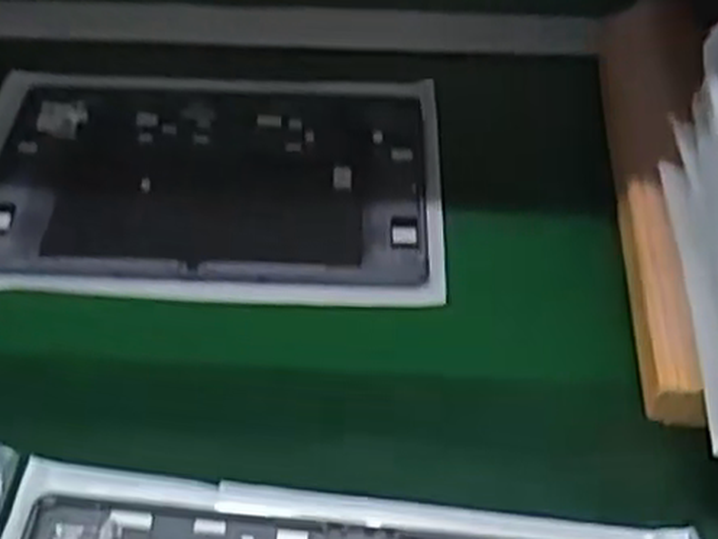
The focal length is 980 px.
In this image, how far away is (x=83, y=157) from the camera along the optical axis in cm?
59.1

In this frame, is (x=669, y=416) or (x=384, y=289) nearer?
(x=669, y=416)

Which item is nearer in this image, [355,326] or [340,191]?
[355,326]

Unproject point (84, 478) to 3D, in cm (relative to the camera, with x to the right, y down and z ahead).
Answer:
(-12.0, 9.1, 42.2)

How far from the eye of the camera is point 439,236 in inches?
21.57

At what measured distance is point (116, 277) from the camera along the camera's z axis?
1.682 ft

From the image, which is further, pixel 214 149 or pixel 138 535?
pixel 214 149

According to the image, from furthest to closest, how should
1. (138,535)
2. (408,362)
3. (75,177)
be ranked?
1. (75,177)
2. (408,362)
3. (138,535)

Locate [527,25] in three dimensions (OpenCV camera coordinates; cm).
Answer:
(12.0, -17.4, 70.6)

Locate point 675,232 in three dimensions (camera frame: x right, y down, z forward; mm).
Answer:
(156, -18, 491)

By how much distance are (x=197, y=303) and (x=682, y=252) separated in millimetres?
244

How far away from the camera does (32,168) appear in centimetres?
58.0

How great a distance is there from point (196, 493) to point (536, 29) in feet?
1.424

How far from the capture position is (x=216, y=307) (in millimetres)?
508

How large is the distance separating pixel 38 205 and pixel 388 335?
0.219m

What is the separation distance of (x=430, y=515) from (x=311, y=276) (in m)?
0.158

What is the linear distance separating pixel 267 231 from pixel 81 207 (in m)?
0.109

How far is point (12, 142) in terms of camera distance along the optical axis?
590 mm

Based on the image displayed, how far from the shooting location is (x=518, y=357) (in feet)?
1.631

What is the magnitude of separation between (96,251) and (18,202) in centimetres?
6.8

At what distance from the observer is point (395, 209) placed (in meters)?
0.565

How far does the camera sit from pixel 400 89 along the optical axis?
642 millimetres

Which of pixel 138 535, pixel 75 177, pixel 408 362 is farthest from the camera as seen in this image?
pixel 75 177
